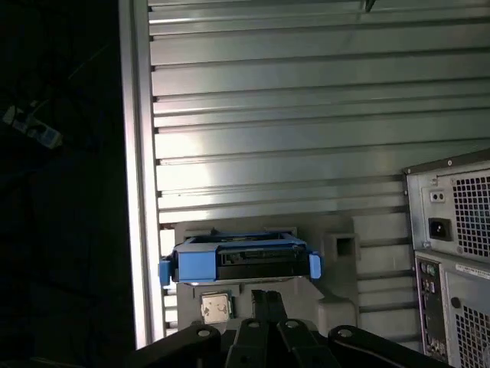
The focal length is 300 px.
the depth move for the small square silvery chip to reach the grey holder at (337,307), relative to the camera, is closer
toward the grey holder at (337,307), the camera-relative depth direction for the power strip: closer
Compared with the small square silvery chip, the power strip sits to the left in the photo.
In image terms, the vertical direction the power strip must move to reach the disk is down.
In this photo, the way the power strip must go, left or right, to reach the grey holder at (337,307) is right.
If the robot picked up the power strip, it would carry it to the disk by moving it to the right in the frame.
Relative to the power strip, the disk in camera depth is closer.
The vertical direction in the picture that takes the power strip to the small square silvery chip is down.
